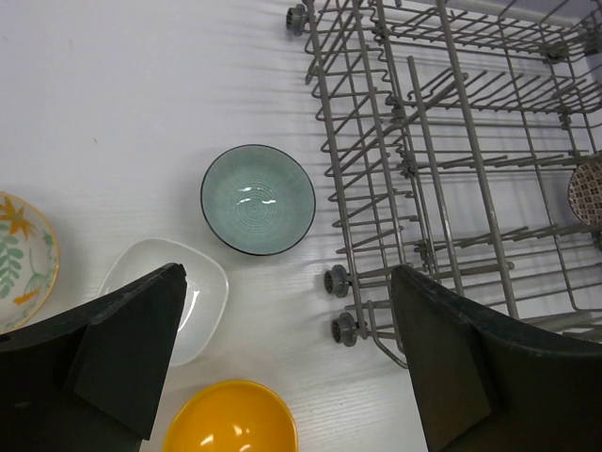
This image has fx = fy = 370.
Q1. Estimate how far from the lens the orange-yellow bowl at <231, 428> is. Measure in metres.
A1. 0.331 m.

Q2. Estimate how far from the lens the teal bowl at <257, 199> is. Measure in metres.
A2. 0.386 m.

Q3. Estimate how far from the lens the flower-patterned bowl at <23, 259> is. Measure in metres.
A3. 0.328 m.

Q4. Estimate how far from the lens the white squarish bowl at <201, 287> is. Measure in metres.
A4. 0.360 m.

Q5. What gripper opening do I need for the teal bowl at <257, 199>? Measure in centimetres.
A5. 11.3 cm.

